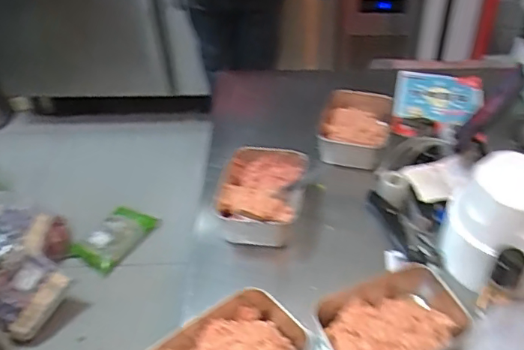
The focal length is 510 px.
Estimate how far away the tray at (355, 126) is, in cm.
100.0
